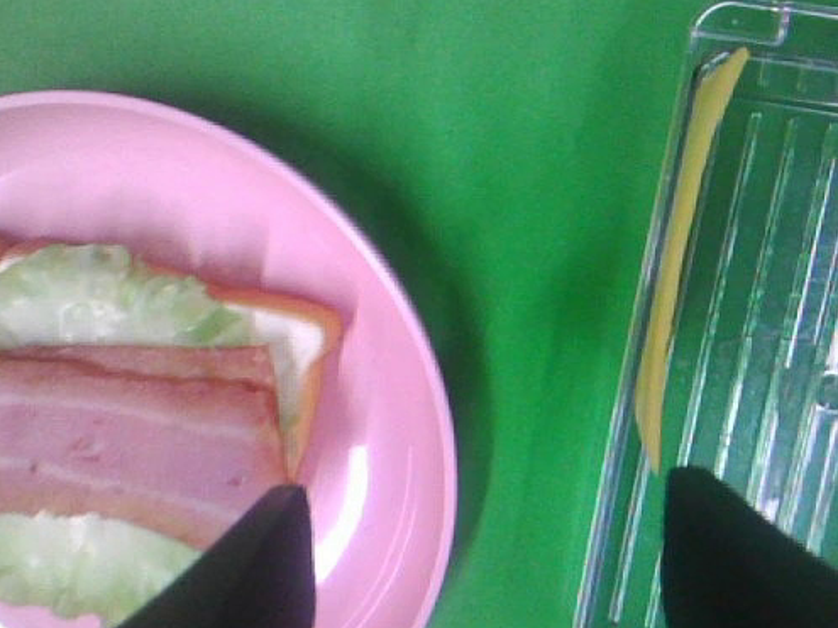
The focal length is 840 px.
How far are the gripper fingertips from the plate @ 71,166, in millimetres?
201 mm
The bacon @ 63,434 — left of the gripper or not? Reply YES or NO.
YES
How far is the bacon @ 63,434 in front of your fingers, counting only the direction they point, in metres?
0.12 m
